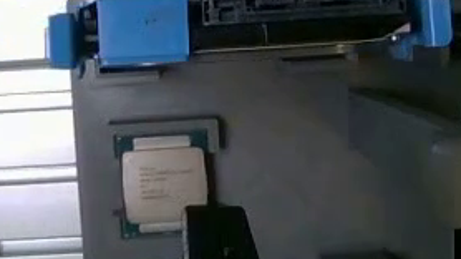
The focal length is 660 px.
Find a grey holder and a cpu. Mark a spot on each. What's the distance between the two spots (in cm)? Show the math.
Grey holder: at (296, 168), depth ≈ 33.8 cm
Cpu: at (163, 185), depth ≈ 32.3 cm
Difference in the image plane ≈ 6.9 cm
Depth difference = 33.8 − 32.3 = 1.5 cm
Straight-line distance = √(difference in the image plane² + depth difference²) = √(6.9² + 1.5²) = 7.1 cm
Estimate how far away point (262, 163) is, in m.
0.338
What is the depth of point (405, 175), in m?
0.236
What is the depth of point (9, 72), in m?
0.344
